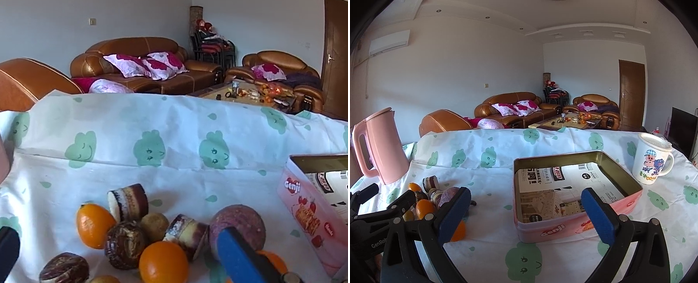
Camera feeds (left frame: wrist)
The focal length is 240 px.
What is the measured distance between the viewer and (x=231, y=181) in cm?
29.4

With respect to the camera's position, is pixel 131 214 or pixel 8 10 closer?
pixel 131 214

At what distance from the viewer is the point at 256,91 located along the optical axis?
2180mm

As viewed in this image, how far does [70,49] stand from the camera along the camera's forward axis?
2373 mm

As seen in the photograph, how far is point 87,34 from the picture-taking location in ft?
8.234

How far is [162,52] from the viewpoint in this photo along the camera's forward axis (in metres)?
3.128

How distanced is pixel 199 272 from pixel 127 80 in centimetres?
212.5

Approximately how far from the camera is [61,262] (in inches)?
5.40

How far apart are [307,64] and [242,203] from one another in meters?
4.353

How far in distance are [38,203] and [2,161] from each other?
0.107m

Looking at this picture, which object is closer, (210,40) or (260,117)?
(260,117)

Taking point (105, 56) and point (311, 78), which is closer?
point (105, 56)

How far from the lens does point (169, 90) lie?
96.09 inches

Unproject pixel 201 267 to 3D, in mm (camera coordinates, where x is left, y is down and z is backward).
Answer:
(-27, 102, -177)

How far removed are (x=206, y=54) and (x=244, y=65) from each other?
663 mm

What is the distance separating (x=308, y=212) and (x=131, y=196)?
18.6 centimetres

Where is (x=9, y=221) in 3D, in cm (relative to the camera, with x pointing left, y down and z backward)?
(15.8, 7.8, -18.3)

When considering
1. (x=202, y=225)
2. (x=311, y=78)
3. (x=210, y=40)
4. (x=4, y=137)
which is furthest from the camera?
(x=210, y=40)

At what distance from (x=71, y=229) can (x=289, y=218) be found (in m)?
0.233

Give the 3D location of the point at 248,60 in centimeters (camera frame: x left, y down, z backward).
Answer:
(-133.2, -137.1, -382.6)

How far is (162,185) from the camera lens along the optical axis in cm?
27.5

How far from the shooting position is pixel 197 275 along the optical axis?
0.558 feet

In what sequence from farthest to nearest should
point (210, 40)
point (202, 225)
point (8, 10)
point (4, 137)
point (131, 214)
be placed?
point (210, 40)
point (8, 10)
point (4, 137)
point (131, 214)
point (202, 225)
